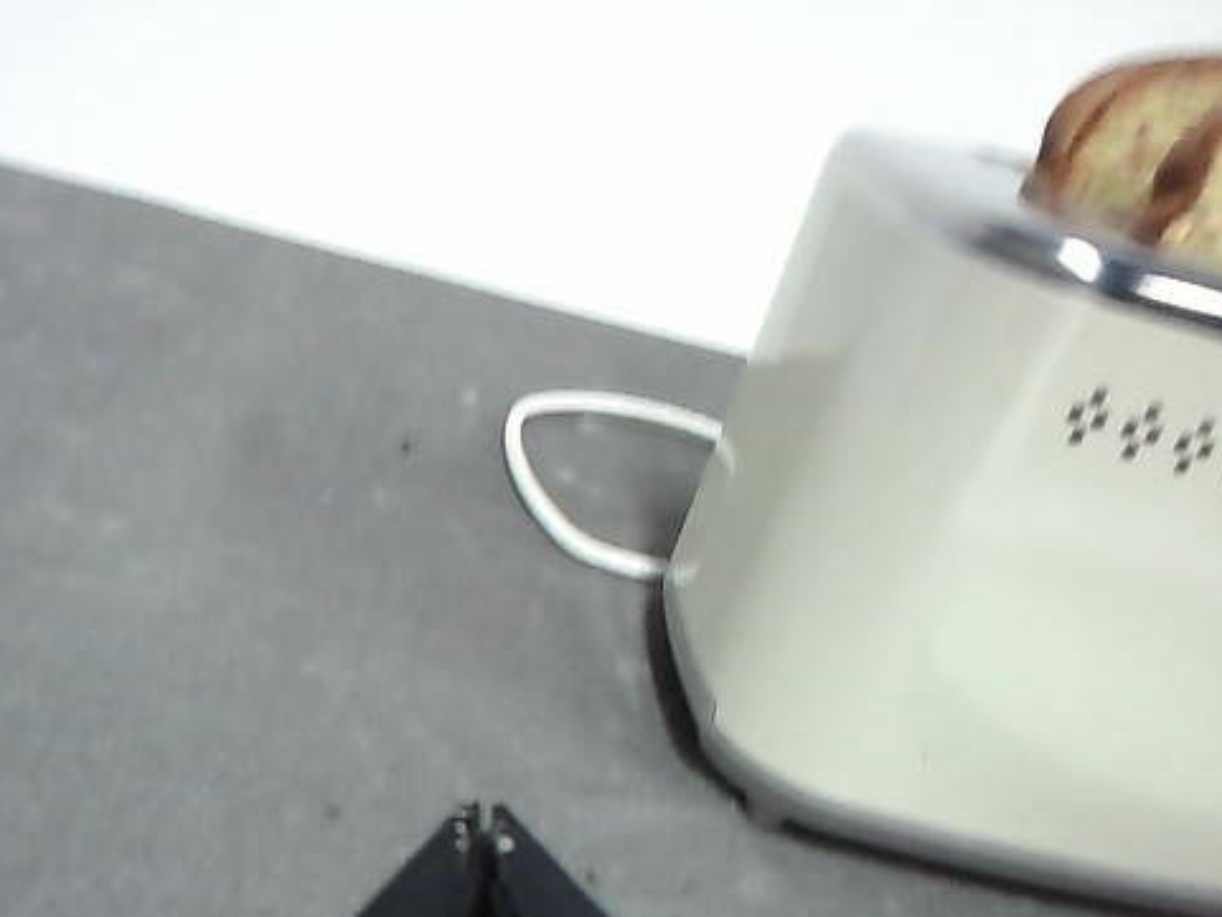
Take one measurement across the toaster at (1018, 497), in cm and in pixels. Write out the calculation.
Actual size ≈ 17.6 cm
Endpoints: (948, 860), (1072, 224)
Size in the image = √((1072 - 948)² + (860 - 224)²) = 648 px
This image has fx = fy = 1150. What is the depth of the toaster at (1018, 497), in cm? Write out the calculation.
Distance = focal length × actual size / size in the image = 1150 × 17.6 / 648 = 31.2 cm
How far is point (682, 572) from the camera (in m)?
0.413
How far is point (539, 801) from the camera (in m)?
0.334
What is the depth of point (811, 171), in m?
0.725
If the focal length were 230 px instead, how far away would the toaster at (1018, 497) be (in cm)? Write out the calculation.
Distance = focal length × actual size / size in the image = 230 × 17.6 / 648 = 6.2 cm
